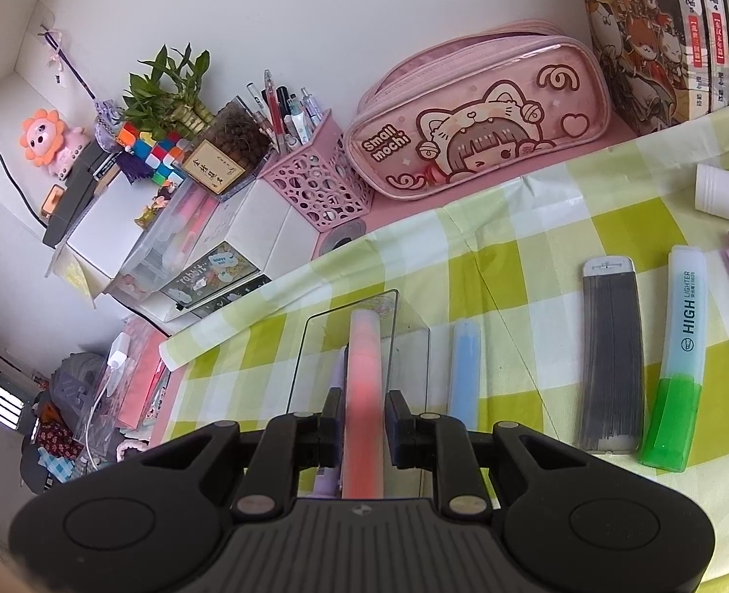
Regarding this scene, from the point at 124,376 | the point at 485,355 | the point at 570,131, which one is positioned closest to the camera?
the point at 485,355

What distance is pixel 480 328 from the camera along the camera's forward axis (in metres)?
0.211

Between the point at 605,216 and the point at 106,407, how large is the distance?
776mm

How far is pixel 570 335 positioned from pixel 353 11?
12.43 inches

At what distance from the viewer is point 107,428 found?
48.3 centimetres

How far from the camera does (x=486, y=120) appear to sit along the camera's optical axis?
9.43 inches

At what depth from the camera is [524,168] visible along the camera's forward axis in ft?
0.861

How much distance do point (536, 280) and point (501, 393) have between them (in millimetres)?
74

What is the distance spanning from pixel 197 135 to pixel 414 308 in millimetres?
265

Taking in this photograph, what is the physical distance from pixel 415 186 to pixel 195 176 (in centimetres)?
23.3

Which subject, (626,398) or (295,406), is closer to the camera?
(626,398)

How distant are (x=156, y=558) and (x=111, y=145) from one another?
1.484ft

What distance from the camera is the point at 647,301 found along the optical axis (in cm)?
15.0

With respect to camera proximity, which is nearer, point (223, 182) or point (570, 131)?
point (570, 131)

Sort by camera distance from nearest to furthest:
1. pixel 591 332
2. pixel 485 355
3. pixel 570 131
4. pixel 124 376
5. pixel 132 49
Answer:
pixel 591 332
pixel 485 355
pixel 570 131
pixel 132 49
pixel 124 376

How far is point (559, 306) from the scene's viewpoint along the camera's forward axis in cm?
18.6

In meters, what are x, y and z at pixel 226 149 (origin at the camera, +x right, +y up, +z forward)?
(-0.136, 0.147, 0.320)

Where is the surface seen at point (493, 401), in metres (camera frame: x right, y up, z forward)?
(0.069, -0.055, 0.179)

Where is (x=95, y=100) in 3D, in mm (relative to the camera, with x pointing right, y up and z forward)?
(-332, 250, 305)

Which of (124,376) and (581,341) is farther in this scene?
(124,376)

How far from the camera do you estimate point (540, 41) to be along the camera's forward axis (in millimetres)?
184

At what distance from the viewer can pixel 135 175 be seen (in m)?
0.330

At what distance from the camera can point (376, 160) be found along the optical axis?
0.952 ft
